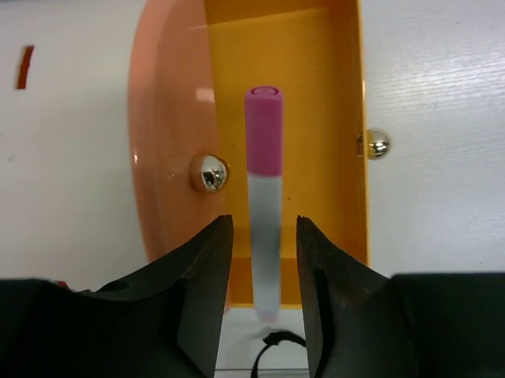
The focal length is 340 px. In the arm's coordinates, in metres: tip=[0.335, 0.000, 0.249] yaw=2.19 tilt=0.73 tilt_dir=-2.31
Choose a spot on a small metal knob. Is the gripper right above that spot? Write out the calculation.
Small metal knob: at (209, 170)
Where the gripper would land: (261, 222)
Error right in the picture ~ -0.034 m
Error up in the picture ~ 0.020 m
Picture right, in the arm's axes = (cos(yaw), sin(yaw)) = (cos(2.19), sin(2.19)) = (-0.580, 0.814)
Picture up, in the arm's axes = (-sin(yaw), cos(yaw)) = (-0.814, -0.580)
Move = error right * picture right + error up * picture up = -0.034 * (-0.580, 0.814) + 0.020 * (-0.814, -0.580) = (0.003, -0.039) m
Target = tip + move = (0.335, 0.000) + (0.003, -0.039) = (0.338, -0.039) m
Distance to move = sqrt(0.003**2 + (-0.039)**2) = 0.039 m
Lined up (within 0.02 m)? 0.039 >= 0.02, so no
